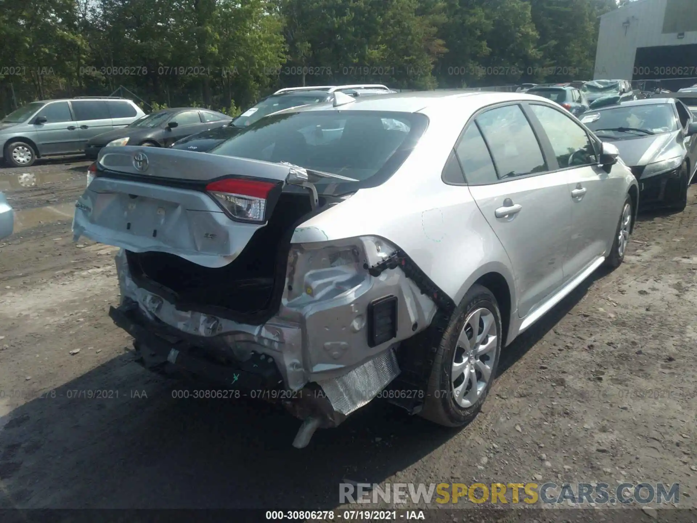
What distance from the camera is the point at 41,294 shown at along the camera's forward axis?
17.5 feet

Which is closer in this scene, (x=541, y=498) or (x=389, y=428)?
(x=541, y=498)

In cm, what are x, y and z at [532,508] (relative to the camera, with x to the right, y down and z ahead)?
(86, 115, 264)

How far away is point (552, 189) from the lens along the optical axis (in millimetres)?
3783

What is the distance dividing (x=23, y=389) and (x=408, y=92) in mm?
3414

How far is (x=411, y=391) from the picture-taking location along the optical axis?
2.85 meters

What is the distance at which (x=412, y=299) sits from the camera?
2.63 metres

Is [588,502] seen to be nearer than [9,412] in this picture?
Yes

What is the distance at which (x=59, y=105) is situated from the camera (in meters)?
15.2

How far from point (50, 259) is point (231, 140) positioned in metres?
3.70

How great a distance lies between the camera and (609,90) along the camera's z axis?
908 inches

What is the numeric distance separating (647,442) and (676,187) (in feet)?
19.3

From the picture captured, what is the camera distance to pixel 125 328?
313cm

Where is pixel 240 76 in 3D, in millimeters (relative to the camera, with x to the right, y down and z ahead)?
(-5000, -8535, 26266)

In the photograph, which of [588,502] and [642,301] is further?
[642,301]

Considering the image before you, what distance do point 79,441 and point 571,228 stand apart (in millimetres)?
3476

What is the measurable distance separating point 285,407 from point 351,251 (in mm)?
808

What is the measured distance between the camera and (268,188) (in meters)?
2.38

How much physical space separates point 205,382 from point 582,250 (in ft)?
10.1

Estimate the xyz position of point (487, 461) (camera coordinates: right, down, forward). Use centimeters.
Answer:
(72, 104, 296)

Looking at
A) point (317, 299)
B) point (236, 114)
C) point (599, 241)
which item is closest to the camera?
point (317, 299)

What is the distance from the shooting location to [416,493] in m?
2.75

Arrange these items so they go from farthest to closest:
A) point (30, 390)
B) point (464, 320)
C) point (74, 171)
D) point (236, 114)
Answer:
point (236, 114), point (74, 171), point (30, 390), point (464, 320)
